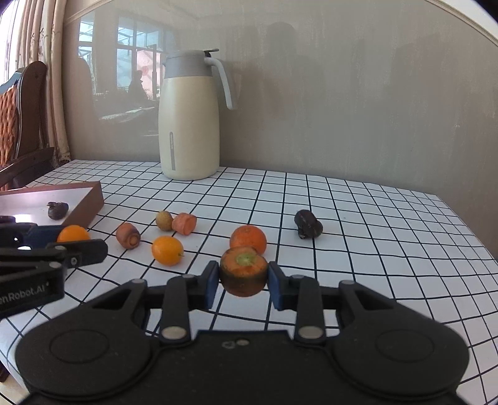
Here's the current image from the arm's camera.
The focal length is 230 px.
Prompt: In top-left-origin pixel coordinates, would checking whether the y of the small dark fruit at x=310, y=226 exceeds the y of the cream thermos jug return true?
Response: Yes

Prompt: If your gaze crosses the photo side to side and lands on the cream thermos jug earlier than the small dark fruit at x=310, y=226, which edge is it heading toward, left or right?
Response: Right

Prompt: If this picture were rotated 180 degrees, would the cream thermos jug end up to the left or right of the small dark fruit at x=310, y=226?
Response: Right

